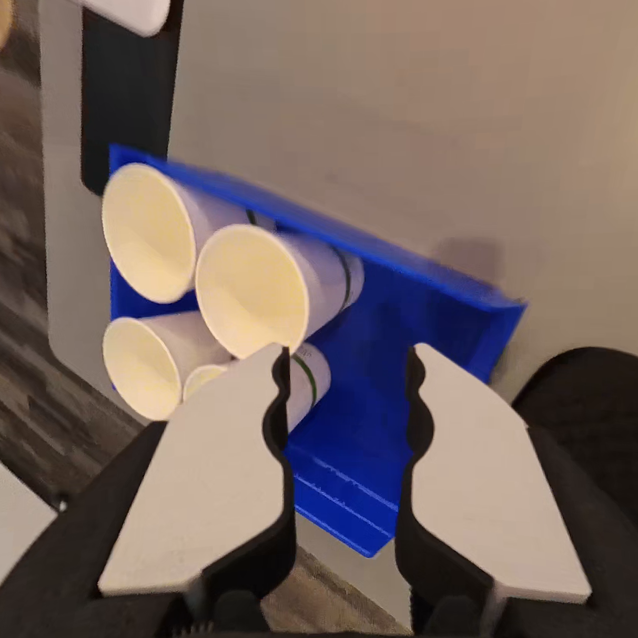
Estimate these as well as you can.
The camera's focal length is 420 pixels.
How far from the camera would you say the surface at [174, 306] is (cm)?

Approximately 41.7 cm.

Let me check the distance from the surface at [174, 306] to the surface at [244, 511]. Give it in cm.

Approximately 37.0 cm.

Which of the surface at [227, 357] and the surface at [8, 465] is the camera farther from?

The surface at [8, 465].

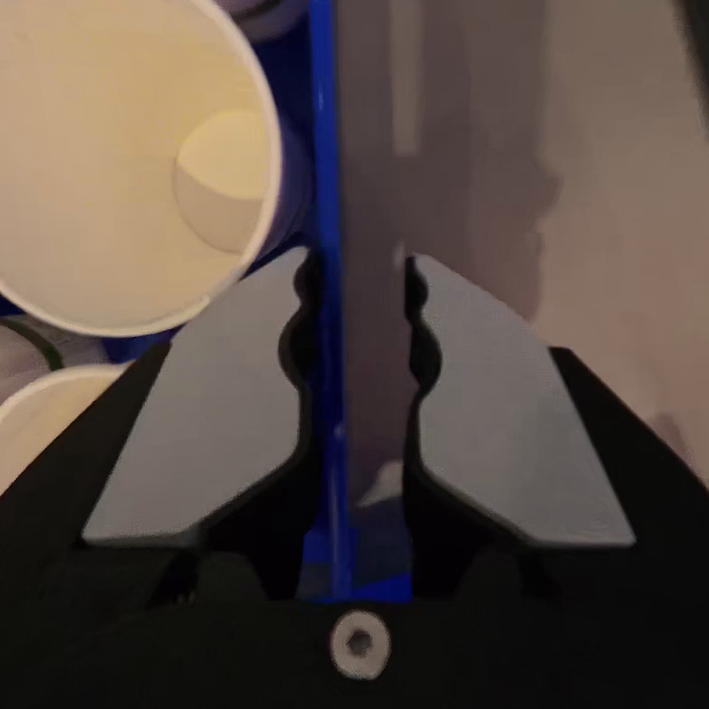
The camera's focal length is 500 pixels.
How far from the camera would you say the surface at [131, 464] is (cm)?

Approximately 7.3 cm.

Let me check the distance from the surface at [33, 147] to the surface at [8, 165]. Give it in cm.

Approximately 0.9 cm.

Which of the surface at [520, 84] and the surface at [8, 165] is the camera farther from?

The surface at [520, 84].

